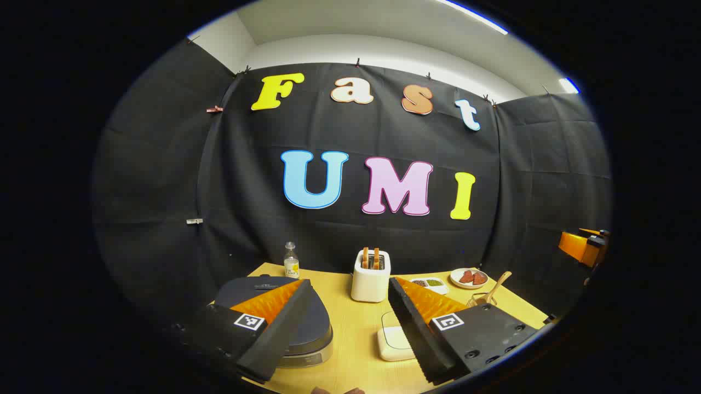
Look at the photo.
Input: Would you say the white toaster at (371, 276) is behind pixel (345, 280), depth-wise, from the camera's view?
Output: No
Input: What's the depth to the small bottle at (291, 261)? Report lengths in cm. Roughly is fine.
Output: 63 cm
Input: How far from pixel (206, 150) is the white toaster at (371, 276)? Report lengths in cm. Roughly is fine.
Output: 109 cm
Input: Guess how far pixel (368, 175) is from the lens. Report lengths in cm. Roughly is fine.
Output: 79 cm
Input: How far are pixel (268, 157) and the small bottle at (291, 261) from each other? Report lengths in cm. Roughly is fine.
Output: 57 cm
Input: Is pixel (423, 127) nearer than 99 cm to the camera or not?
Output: Yes
